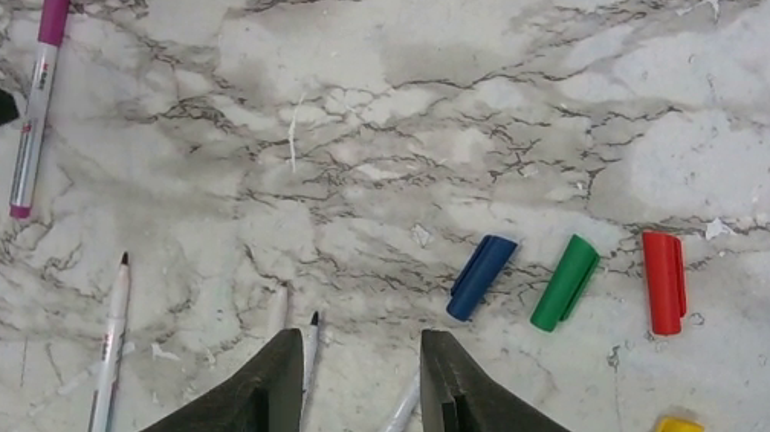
how much further does the gripper need to advance to be level with the red cap at 663,249
Report lengths in meters. Reply in plain English.
Answer:
Projected onto the approach axis, the distance from the fingertips to the red cap at 663,249 comes to 0.072 meters.
Forward gap along the gripper's pointing direction between gripper tips and the white pen at 106,390? Report lengths in meters. Reply in plain English.
Answer:
Along where the gripper points, the separation between its tips and the white pen at 106,390 is 0.079 meters.
Tell me which way, left or right, the TCP should go for the blue cap at 494,252. Reply in plain English.
Answer:
Horizontally, the blue cap at 494,252 is offset from the gripper to the right.
Q: lateral offset of the red cap at 663,249 from the end effector's fingertips. Report lengths in meters. Reply in plain English.
Answer:
The lateral shift required before the jaws line up with the red cap at 663,249 is 0.116 meters right.
Measure the sideways offset of the green cap at 567,283 from the jaws. Report lengths in meters. Reply in plain English.
Answer:
Relative to the jaws, the side-to-side position of the green cap at 567,283 is 0.082 meters right.
